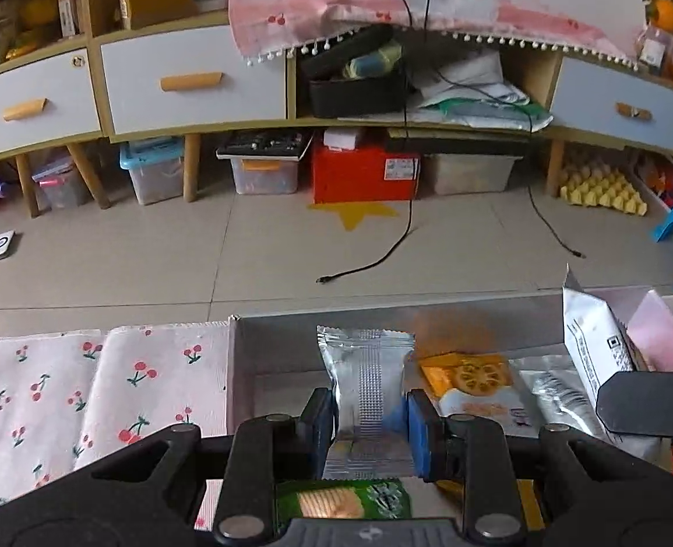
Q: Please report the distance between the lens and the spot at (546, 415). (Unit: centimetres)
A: 18.5
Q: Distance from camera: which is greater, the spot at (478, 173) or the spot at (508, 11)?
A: spot at (478, 173)
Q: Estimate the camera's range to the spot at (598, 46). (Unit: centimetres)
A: 71.7
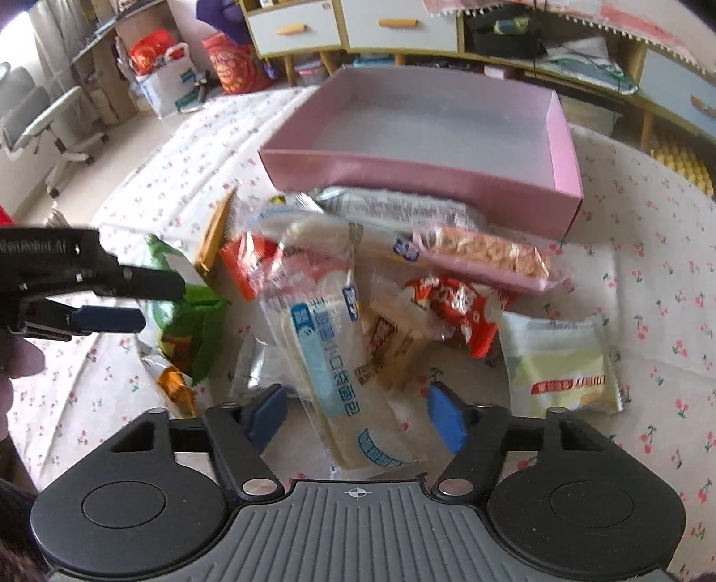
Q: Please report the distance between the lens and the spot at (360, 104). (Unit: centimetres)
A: 34.9
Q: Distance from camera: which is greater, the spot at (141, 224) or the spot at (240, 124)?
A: spot at (240, 124)
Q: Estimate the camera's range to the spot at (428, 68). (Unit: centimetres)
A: 30.0
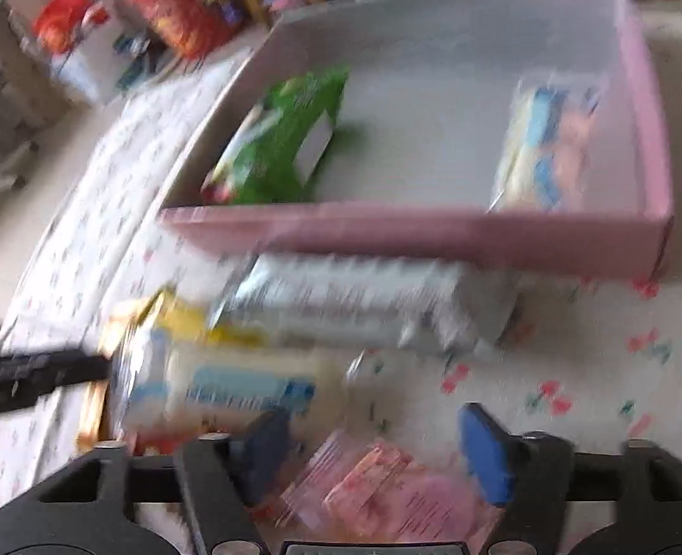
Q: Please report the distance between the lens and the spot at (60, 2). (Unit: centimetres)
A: 129.4
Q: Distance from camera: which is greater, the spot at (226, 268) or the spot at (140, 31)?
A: spot at (140, 31)
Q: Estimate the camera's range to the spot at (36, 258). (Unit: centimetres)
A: 44.1
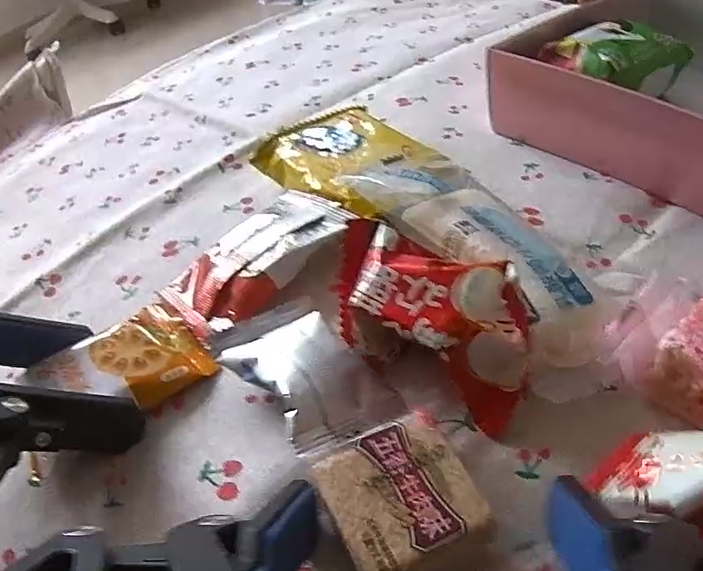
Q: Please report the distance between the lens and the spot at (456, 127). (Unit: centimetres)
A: 31.2
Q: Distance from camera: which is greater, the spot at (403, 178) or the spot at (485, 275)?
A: spot at (403, 178)
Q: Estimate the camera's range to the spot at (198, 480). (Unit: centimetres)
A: 17.4
